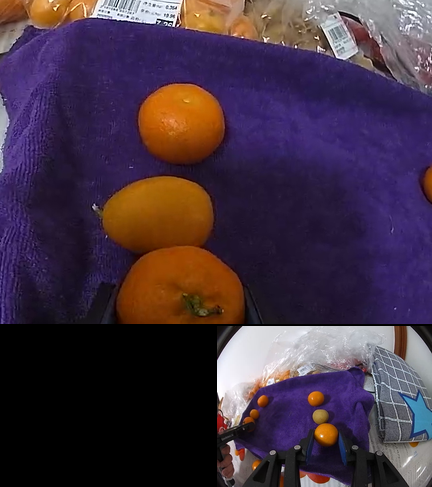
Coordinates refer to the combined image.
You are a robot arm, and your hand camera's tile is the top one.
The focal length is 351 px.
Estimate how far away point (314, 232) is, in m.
0.166
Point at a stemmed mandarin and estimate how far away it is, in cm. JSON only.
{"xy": [180, 307], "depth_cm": 9.9}
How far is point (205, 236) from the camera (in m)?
0.131
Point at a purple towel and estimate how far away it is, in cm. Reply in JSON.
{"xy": [328, 162], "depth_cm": 19.5}
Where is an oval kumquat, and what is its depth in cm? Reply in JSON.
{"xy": [158, 215], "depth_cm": 12.4}
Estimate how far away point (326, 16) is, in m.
0.229
